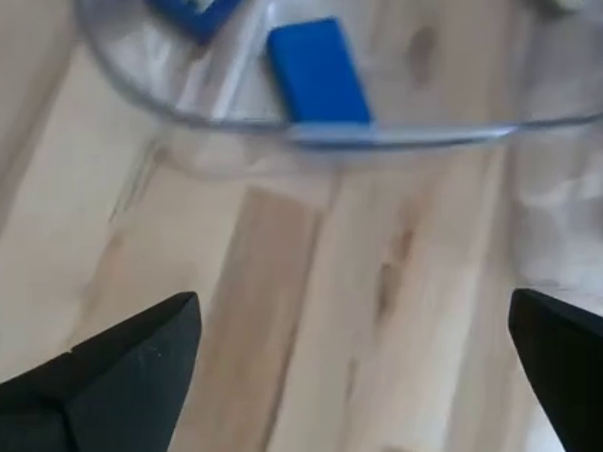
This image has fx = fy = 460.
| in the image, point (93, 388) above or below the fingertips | below |
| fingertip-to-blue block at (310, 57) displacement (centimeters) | left 1.6, then up 5.5, then forward 12.6 |
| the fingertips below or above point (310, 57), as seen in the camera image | below |
